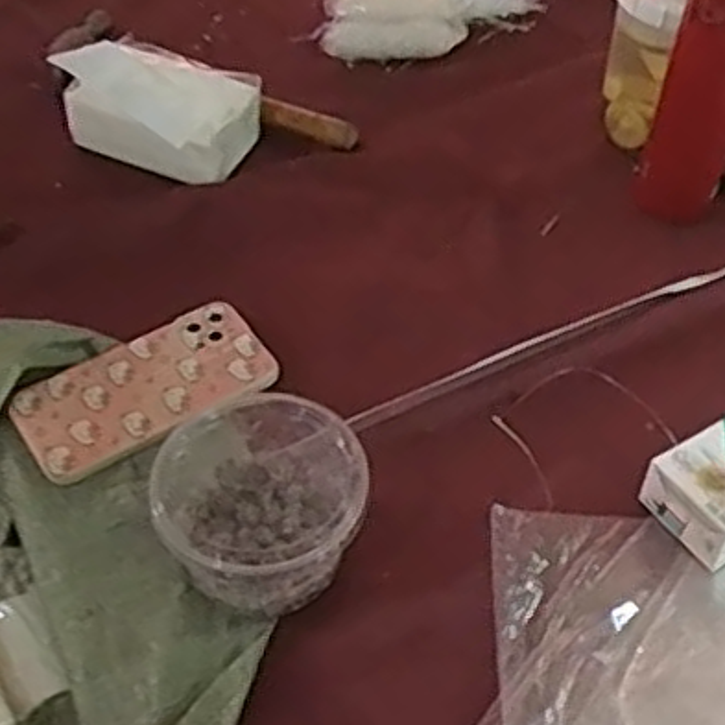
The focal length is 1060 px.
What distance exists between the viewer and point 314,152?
853 millimetres

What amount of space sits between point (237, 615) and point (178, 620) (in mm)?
32

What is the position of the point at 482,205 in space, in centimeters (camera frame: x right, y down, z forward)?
(9.2, -12.0, 80.3)

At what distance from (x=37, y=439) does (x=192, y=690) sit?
0.20 m

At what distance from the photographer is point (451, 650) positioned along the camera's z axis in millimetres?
591

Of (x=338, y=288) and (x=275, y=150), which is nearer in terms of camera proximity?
(x=338, y=288)

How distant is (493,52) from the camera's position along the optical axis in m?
0.98

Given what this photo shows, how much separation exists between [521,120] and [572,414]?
29.0cm

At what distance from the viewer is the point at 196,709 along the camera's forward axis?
550 mm

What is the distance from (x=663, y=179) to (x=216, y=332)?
364 millimetres

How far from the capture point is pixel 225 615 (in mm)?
598

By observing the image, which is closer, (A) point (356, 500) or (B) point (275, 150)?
(A) point (356, 500)

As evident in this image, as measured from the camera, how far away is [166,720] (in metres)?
0.55

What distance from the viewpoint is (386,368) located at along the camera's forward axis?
71.9 cm

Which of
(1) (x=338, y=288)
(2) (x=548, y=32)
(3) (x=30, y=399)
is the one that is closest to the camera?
(3) (x=30, y=399)

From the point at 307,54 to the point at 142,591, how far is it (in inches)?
21.22

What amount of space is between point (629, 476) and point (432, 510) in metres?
0.13

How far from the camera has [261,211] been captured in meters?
0.82

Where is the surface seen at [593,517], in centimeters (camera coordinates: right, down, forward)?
(14.1, 9.5, 64.6)

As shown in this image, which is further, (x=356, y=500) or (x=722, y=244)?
(x=722, y=244)

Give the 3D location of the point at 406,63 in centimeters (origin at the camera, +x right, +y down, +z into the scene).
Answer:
(4.0, -26.9, 94.3)

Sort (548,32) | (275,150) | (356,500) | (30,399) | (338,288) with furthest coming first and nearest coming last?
(548,32) → (275,150) → (338,288) → (30,399) → (356,500)

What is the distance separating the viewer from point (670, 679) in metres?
0.57
